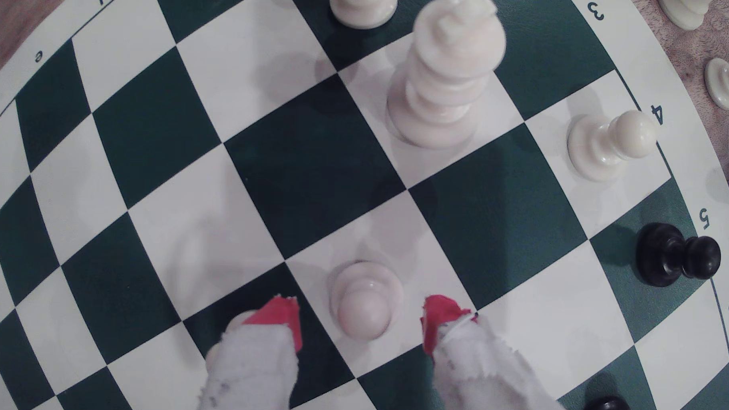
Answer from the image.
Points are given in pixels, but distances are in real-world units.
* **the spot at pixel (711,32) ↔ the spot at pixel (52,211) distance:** 0.242 m
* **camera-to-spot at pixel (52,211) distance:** 0.135 m
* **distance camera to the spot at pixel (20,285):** 0.135 m
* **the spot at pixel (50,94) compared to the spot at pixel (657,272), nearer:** the spot at pixel (657,272)
